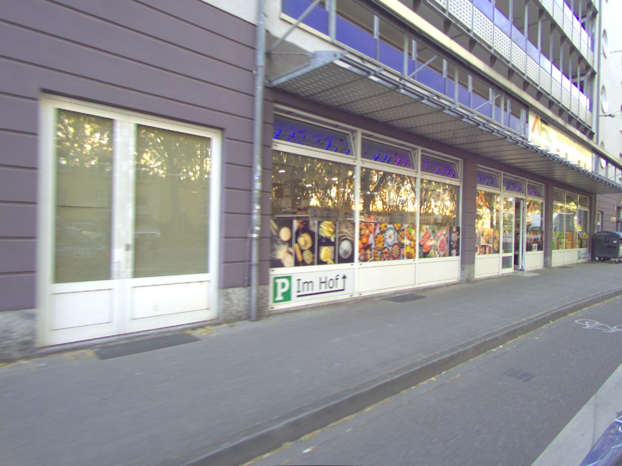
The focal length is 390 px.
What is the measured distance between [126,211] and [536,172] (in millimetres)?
12717

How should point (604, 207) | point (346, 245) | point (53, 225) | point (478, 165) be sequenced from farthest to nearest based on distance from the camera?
point (604, 207) → point (478, 165) → point (346, 245) → point (53, 225)

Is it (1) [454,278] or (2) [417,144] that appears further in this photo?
(1) [454,278]

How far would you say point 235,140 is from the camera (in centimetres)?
506

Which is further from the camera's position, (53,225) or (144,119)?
(144,119)

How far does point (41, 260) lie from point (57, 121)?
134 centimetres

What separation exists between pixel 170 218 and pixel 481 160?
27.0 ft

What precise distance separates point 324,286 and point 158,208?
116 inches

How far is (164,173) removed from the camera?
463 cm

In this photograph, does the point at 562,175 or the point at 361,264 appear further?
the point at 562,175

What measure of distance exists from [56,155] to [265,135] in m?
2.47

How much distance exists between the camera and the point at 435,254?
28.6ft

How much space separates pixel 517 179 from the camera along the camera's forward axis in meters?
12.5

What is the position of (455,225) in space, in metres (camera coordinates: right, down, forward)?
(3.52, -0.19, 9.34)

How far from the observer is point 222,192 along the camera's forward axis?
5.08 meters

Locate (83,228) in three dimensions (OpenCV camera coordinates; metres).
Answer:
(-2.38, -0.05, 4.09)

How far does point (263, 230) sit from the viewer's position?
544 centimetres

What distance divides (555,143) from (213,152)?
30.4 ft

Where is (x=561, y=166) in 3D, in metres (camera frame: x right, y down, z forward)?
(7.49, -1.92, 11.35)

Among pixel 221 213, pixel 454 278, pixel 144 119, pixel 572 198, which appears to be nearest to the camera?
pixel 144 119

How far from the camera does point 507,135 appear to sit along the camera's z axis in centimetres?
1021

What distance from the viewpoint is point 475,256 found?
9.79 m

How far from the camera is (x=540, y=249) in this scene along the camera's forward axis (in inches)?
527
